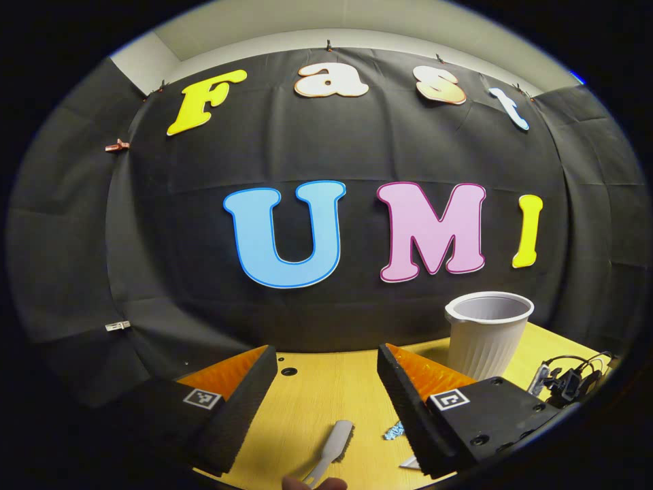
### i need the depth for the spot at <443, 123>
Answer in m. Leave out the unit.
0.505

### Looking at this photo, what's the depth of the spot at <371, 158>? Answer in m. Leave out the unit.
0.519

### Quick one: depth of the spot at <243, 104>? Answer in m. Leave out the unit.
0.507

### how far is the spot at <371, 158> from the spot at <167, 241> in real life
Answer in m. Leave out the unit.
0.649

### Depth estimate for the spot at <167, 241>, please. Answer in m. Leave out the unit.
0.538

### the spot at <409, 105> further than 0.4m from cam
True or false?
true

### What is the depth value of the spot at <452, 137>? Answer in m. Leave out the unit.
0.509

